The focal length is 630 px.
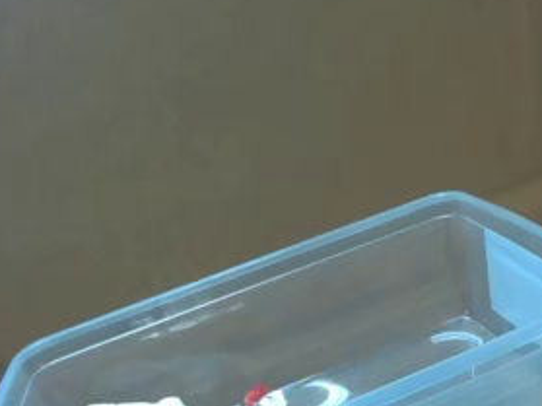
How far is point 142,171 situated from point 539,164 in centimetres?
42.2

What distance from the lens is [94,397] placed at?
41.5cm

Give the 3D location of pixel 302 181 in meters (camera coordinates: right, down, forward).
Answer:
(0.032, -0.020, 0.629)

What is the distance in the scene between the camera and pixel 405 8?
23.93 inches

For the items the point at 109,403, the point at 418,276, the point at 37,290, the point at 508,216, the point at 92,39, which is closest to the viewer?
the point at 508,216

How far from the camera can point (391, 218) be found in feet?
1.422

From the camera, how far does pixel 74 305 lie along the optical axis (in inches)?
24.16

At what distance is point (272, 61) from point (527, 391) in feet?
1.306

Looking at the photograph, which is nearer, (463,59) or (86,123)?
(86,123)

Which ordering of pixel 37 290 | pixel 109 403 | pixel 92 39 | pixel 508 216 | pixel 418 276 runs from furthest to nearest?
pixel 37 290 → pixel 92 39 → pixel 418 276 → pixel 109 403 → pixel 508 216

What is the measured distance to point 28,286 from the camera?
1.967 ft

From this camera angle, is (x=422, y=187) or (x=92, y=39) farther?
(x=422, y=187)

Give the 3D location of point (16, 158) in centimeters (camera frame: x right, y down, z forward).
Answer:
(-22.0, -3.8, 57.0)

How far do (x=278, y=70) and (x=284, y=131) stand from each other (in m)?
0.056

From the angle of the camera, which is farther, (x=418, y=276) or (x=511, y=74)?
(x=511, y=74)

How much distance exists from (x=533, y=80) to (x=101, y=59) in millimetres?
429

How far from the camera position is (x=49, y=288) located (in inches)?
23.80

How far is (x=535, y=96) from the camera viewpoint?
0.659 m

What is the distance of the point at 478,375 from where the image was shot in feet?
0.869

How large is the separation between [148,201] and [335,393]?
0.271m

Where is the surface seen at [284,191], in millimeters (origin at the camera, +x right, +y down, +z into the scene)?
(15, -11, 628)

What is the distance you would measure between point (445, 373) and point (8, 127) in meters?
0.446

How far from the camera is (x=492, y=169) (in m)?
0.670
